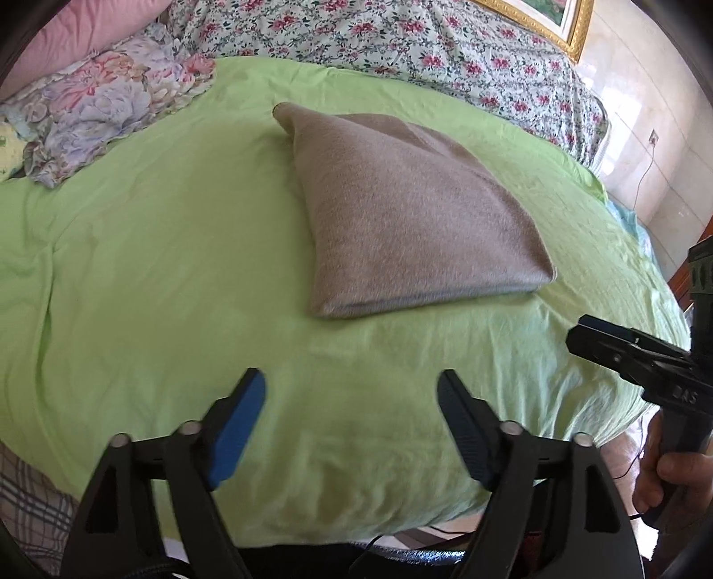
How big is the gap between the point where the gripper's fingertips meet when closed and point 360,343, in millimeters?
34

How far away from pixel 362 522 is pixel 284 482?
0.06m

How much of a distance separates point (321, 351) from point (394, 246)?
0.08m

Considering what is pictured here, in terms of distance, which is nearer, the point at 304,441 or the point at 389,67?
the point at 304,441

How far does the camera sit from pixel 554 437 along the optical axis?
16.5cm

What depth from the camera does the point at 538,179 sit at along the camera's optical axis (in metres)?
0.46

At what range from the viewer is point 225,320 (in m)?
0.16

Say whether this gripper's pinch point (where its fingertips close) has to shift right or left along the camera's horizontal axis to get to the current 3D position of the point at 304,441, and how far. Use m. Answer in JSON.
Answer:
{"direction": "left", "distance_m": 0.024}

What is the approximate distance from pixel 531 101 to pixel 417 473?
0.89 metres

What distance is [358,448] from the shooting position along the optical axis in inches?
5.32

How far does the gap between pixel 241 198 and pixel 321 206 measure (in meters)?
0.10

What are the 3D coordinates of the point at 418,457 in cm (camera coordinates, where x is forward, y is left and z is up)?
(13.8, -3.9, -9.0)

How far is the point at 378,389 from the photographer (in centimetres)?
15.1

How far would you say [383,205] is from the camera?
7.06 inches

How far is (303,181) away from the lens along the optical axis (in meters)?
0.21

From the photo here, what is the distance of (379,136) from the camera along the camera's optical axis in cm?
22.6

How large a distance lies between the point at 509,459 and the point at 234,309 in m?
0.16

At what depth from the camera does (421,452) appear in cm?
13.9

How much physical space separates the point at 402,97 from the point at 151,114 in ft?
1.74

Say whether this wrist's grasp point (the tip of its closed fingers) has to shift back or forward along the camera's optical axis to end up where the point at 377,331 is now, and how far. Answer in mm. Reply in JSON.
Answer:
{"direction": "forward", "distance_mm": 38}

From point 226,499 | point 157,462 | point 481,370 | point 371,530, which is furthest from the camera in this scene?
point 481,370

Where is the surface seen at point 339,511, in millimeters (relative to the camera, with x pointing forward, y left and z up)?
(121, 6, -117)

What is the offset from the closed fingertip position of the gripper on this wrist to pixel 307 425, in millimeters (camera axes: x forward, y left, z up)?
(3, 22, -30)

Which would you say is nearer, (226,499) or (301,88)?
(226,499)

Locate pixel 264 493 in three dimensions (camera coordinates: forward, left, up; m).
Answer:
(0.112, 0.044, -0.100)

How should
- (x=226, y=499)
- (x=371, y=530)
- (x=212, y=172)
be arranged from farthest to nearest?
(x=212, y=172) → (x=371, y=530) → (x=226, y=499)

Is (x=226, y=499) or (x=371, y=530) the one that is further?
(x=371, y=530)
